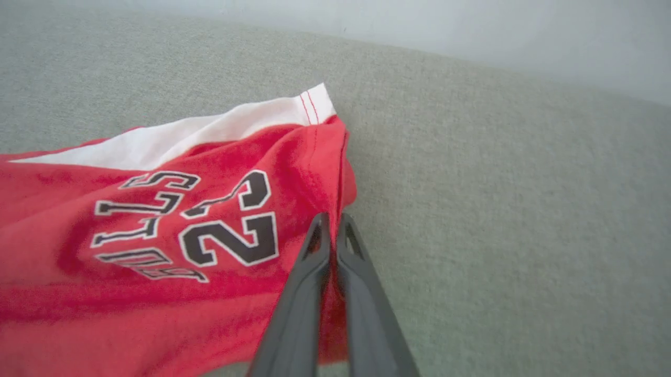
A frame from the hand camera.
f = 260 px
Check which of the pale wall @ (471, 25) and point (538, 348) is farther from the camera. pale wall @ (471, 25)
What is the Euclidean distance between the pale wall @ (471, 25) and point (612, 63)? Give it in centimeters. 17.0
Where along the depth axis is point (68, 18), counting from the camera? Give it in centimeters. 28.1
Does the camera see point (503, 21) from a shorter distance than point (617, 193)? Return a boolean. False
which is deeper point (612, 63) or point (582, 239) point (612, 63)
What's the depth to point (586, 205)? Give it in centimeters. 13.8
